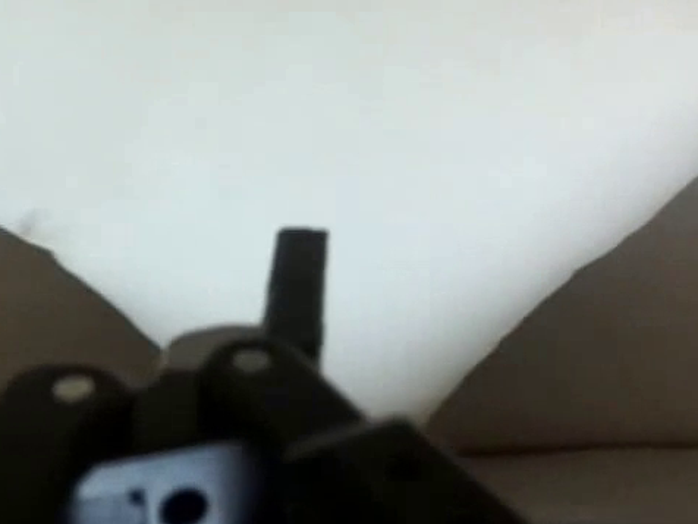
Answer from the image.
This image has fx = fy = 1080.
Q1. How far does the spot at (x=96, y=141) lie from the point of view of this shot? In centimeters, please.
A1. I'd say 32.0 centimeters.

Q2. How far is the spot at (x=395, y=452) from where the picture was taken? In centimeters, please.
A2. The camera is 9.8 centimeters from the spot at (x=395, y=452).

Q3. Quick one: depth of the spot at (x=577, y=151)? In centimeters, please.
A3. Roughly 32.9 centimeters from the viewpoint.

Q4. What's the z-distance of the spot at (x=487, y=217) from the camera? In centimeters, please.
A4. Depth: 33.5 centimeters.

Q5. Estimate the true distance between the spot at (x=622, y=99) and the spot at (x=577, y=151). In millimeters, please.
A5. Close to 21 millimeters.

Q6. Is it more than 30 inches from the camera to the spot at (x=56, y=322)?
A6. no

